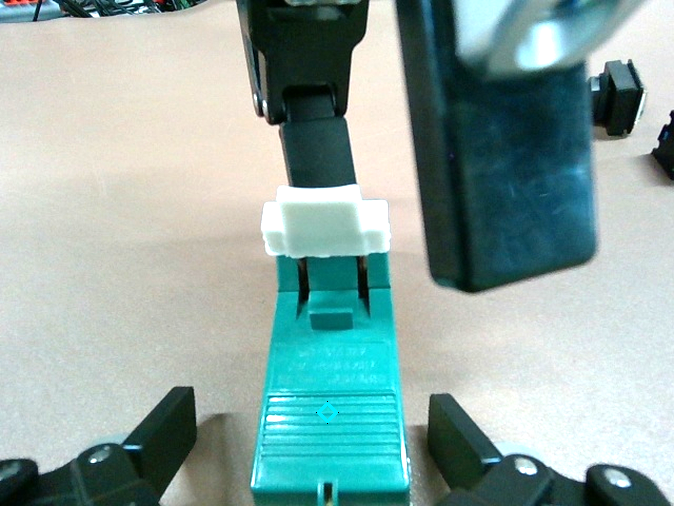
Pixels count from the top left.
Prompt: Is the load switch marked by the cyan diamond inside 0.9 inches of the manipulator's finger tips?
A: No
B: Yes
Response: A

